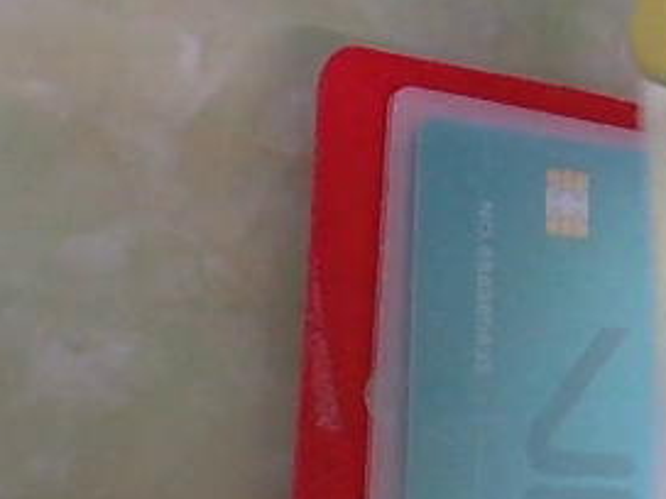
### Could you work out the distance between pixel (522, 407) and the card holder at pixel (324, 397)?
0.031 meters

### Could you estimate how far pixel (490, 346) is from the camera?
0.156 meters

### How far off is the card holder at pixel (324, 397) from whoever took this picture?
0.151 meters

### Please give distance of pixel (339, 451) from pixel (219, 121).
0.057 meters

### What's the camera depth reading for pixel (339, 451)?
0.150 meters

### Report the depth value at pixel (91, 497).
0.143 meters

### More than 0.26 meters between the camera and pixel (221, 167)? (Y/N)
N

